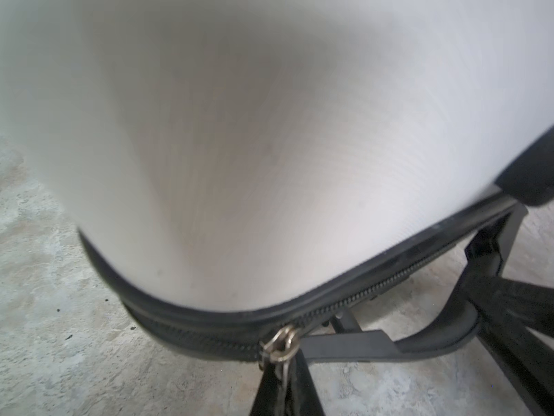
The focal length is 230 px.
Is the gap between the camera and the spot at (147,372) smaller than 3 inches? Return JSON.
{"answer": false}
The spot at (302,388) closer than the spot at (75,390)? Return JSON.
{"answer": true}
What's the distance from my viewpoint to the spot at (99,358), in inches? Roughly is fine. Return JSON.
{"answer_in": 6}
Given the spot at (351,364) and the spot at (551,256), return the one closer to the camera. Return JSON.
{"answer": "spot at (351,364)"}
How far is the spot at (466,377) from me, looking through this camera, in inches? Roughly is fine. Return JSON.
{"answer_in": 6}
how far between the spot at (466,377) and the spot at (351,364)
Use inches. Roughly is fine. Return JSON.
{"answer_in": 3}
